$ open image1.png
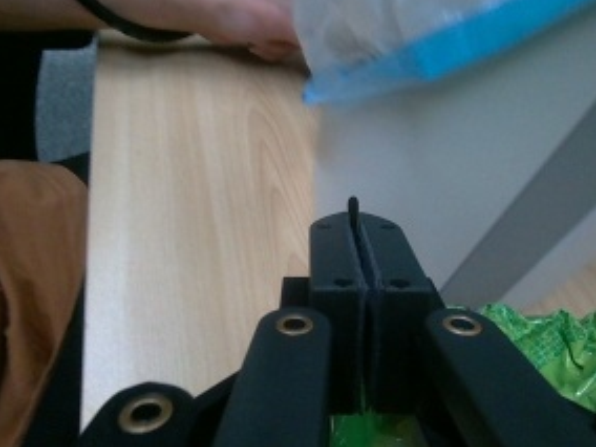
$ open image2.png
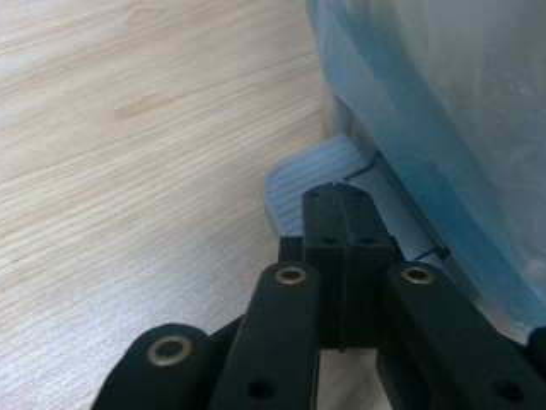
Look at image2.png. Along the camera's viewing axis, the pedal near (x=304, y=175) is 4.8 in out.
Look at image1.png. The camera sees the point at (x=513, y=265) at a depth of 9.2 in.
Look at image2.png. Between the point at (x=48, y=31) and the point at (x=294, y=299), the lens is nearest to the point at (x=294, y=299).
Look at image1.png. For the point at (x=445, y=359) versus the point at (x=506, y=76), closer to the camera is the point at (x=445, y=359).
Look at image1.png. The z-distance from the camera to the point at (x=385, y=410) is 3.3 in.
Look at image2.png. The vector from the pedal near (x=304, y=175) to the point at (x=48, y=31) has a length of 5.9 in.
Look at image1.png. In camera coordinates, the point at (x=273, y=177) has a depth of 13.4 in.
